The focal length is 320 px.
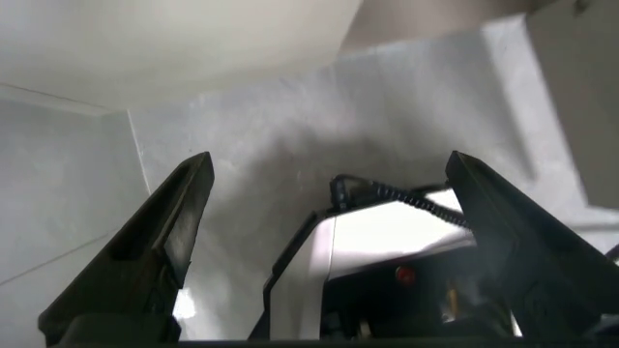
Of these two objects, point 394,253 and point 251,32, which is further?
point 394,253

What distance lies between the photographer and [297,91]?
0.717 m

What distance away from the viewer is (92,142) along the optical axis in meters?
0.558

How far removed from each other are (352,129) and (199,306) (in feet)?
1.832

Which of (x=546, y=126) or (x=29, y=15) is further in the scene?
(x=546, y=126)

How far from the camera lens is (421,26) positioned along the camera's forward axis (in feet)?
1.837

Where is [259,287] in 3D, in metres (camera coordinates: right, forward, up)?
(-0.111, 0.751, -0.262)

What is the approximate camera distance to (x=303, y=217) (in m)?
0.741

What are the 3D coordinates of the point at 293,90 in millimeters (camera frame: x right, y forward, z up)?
(-29, 716, 199)

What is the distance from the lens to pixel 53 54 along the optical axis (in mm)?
286

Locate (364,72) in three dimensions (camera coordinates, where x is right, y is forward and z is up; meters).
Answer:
(0.132, 0.718, 0.242)

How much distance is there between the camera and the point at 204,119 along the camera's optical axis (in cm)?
71.5

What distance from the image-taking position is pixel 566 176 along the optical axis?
753 millimetres

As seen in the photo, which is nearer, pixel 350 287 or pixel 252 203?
pixel 350 287

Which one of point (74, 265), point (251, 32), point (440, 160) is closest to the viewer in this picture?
point (251, 32)

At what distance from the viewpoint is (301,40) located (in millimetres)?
418

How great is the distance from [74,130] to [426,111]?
69.9 centimetres

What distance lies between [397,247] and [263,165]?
0.364 m

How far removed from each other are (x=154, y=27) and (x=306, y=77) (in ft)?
1.515

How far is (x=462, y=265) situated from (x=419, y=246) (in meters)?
0.084

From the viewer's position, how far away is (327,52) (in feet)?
1.669

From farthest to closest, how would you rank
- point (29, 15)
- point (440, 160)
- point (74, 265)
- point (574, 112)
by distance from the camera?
point (440, 160) > point (574, 112) > point (74, 265) > point (29, 15)

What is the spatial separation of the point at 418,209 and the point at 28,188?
0.536m
